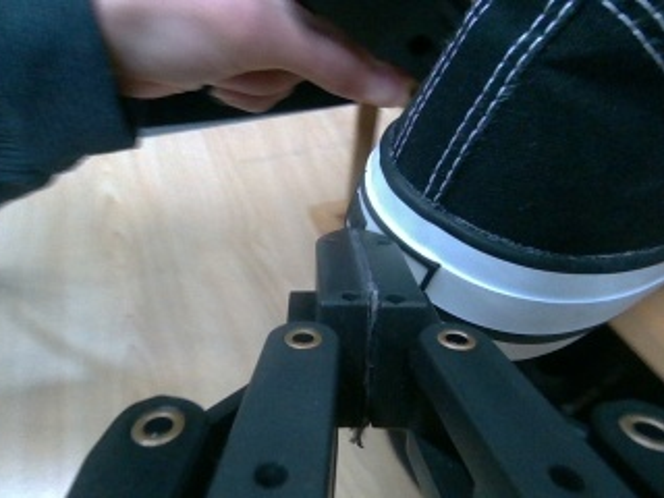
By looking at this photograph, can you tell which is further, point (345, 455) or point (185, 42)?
point (345, 455)

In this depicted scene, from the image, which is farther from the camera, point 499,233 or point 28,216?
point 28,216

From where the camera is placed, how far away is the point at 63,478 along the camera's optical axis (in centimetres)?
26.3

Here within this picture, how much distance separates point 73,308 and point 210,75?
10.21 inches

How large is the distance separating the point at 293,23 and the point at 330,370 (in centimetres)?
13.6

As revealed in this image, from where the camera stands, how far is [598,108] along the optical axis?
0.111 m

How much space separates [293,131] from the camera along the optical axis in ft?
1.777

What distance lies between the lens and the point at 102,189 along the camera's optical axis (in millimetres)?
443

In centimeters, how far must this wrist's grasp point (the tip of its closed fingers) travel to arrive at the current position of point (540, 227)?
5.3

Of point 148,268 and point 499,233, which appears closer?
point 499,233

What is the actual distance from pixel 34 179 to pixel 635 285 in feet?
0.726

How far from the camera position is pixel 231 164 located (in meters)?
0.487

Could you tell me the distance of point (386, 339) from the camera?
0.081m

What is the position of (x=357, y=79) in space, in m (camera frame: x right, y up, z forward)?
(0.010, 0.064, 0.172)

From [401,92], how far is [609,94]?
0.083m

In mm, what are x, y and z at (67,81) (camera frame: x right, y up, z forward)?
(-98, 62, 160)

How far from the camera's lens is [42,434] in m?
0.278

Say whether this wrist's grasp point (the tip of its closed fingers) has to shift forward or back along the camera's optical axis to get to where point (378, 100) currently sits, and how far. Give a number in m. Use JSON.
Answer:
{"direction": "forward", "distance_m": 0.068}

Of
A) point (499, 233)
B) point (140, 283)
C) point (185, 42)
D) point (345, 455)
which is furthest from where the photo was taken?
point (140, 283)

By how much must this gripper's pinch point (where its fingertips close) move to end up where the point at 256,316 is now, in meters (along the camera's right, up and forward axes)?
(-0.063, -0.047, 0.244)

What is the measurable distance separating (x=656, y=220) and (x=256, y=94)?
15.4cm

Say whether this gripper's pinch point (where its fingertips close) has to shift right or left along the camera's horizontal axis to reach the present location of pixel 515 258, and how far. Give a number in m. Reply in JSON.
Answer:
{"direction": "right", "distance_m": 0.039}

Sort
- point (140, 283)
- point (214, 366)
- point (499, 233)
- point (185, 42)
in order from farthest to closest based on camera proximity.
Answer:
point (140, 283) → point (214, 366) → point (185, 42) → point (499, 233)

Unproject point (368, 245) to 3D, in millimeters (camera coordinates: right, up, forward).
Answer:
(9, 1, 112)

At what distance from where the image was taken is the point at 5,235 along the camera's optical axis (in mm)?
390

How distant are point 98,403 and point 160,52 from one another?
240mm

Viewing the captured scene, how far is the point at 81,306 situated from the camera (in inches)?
13.66
